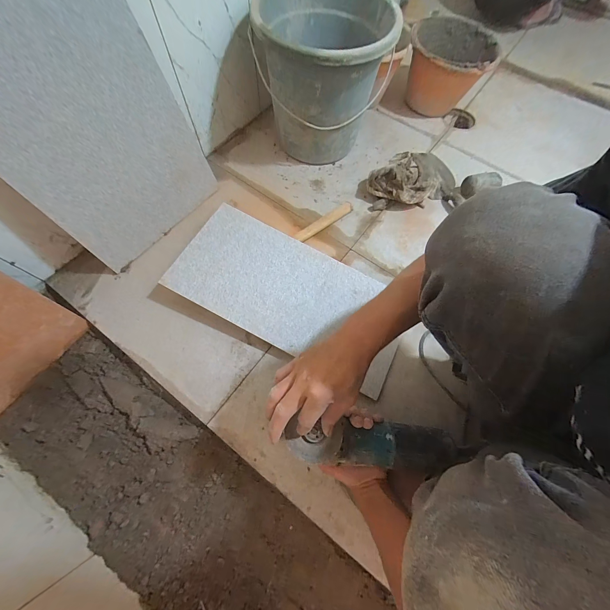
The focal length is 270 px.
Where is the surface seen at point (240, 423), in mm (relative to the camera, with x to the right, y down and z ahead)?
(-121, 224, 514)

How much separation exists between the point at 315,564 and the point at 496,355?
49.6cm

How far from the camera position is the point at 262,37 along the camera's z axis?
0.539 metres

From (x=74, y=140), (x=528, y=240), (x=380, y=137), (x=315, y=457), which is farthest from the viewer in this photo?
(x=380, y=137)

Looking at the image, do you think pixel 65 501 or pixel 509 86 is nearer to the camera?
pixel 65 501

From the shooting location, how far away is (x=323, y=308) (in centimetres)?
58.5

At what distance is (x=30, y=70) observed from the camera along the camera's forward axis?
387 mm

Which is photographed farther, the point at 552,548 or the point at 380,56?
the point at 380,56

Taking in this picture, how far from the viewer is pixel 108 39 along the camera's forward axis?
43.2cm

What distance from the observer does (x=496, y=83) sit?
92.0cm

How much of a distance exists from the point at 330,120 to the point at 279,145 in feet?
0.625

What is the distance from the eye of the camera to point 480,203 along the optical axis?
21.4cm

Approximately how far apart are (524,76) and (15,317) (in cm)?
160.2

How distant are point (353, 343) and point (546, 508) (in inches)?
9.08

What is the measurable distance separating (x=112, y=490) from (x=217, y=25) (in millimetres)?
989

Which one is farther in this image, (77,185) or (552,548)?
(77,185)

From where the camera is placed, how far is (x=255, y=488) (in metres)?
0.500

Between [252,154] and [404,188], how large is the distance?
0.441 m

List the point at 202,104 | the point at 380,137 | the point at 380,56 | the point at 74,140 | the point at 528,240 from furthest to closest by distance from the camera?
the point at 380,137, the point at 202,104, the point at 380,56, the point at 74,140, the point at 528,240

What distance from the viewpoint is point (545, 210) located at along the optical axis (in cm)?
18.9

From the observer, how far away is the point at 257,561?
0.469m

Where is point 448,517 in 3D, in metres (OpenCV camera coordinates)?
(0.078, 0.115, 0.148)

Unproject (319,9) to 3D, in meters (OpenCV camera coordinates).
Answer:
(0.035, -0.703, 0.648)
